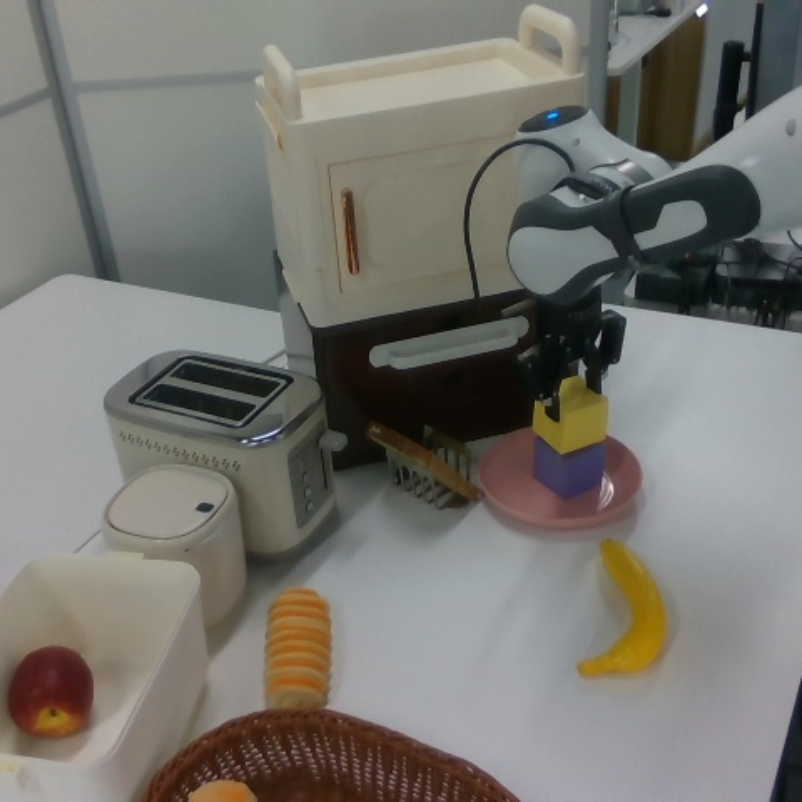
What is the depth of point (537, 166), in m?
0.989
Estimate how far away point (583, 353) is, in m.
1.150
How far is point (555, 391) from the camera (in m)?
1.155
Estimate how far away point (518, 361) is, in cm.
113.3
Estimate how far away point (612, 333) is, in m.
1.160
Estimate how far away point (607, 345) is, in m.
1.187
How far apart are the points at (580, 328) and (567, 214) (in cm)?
23.6
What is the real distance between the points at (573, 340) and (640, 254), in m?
0.297
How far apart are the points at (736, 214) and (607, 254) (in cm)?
12.3
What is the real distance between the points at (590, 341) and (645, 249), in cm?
30.7
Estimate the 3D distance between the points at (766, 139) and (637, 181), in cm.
18.6
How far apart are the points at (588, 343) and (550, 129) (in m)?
0.266
